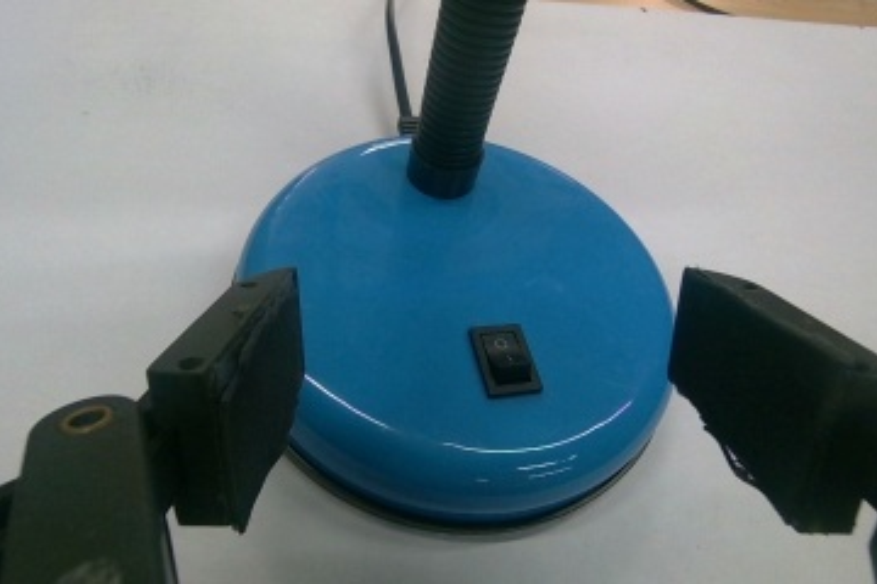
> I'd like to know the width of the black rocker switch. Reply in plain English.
Around 0.6 inches across.
